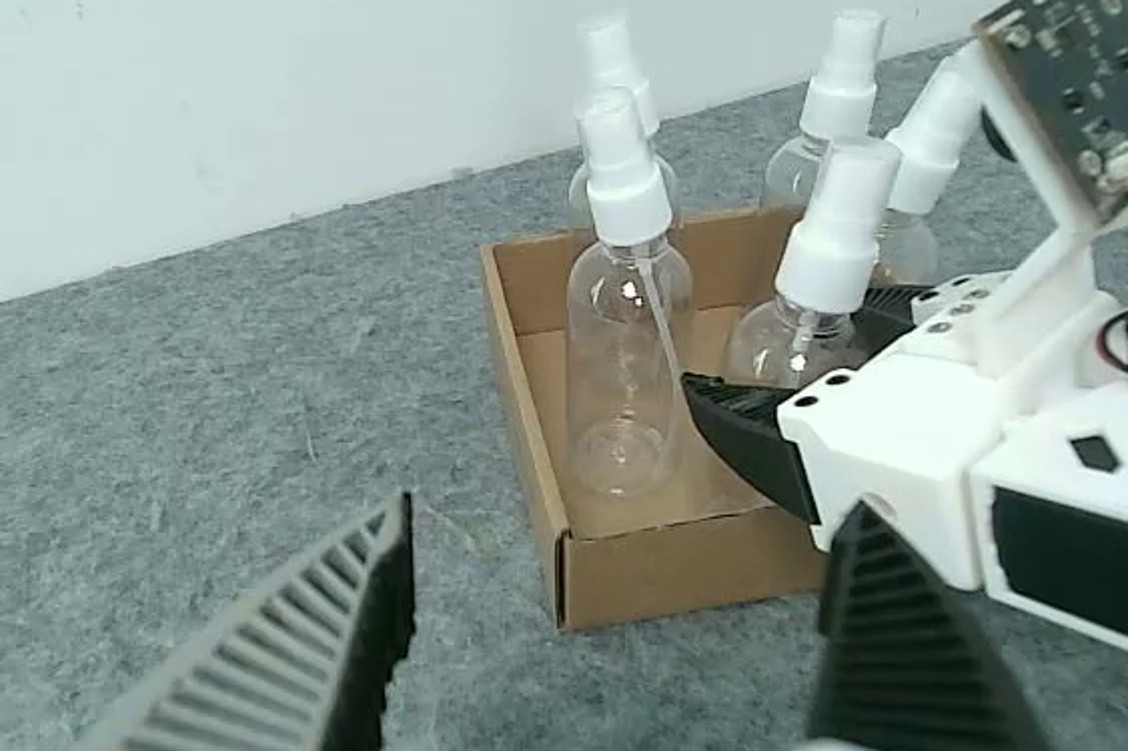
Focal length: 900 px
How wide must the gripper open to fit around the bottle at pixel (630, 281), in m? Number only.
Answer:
0.040
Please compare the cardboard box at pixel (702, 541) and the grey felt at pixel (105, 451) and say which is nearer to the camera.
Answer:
cardboard box
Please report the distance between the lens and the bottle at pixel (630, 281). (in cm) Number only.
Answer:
27.8
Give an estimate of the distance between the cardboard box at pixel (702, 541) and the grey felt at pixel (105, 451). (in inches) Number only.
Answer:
9.6
